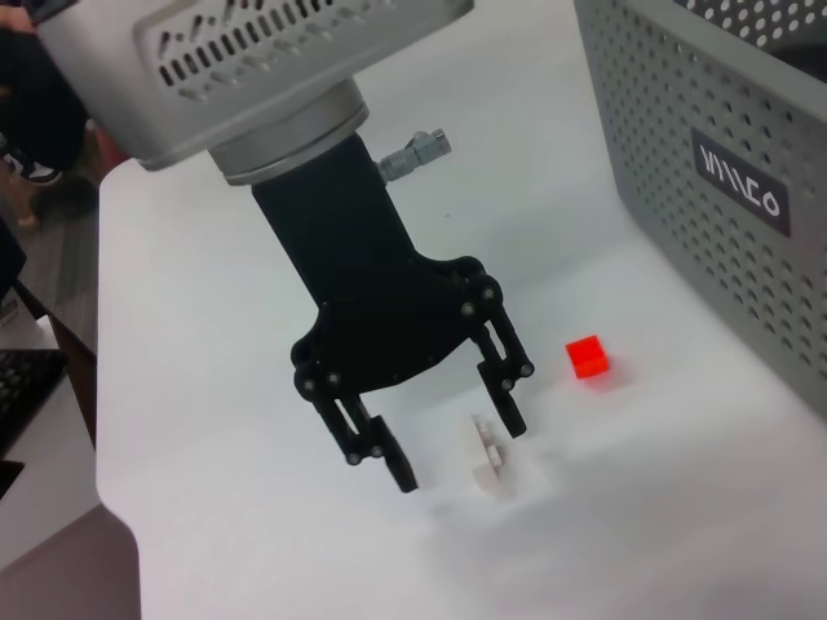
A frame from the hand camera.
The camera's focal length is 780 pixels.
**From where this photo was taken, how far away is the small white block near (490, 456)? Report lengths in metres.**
0.353 m

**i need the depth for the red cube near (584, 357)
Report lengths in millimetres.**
368 mm

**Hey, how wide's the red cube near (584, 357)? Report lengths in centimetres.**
1.5 cm

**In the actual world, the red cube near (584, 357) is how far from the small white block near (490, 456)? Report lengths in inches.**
2.6 in

